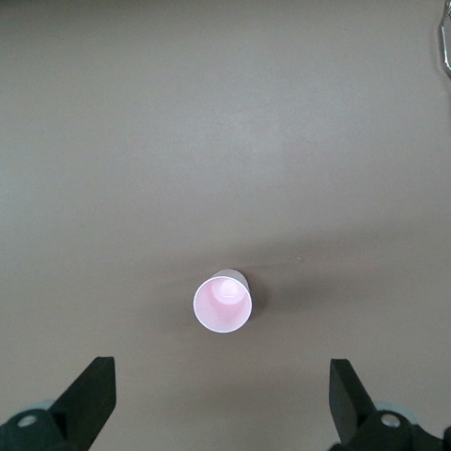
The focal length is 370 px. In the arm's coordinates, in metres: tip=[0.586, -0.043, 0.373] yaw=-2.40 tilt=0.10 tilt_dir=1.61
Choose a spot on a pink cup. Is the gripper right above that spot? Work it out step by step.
Pink cup: at (222, 300)
Where the gripper would land: (256, 230)
Error right in the picture ~ -0.053 m
Error up in the picture ~ -0.106 m
Picture right, in the arm's axes = (cos(yaw), sin(yaw)) = (cos(-2.40), sin(-2.40)) = (-0.737, -0.675)
Picture up, in the arm's axes = (-sin(yaw), cos(yaw)) = (0.675, -0.737)
Move = error right * picture right + error up * picture up = -0.053 * (-0.737, -0.675) + (-0.106) * (0.675, -0.737) = (-0.032, 0.114) m
Goal = tip + move = (0.586, -0.043) + (-0.032, 0.114) = (0.554, 0.071) m
Length of the move = sqrt((-0.032)**2 + 0.114**2) = 0.118 m
Lined up (within 0.02 m)? 0.118 >= 0.02, so no
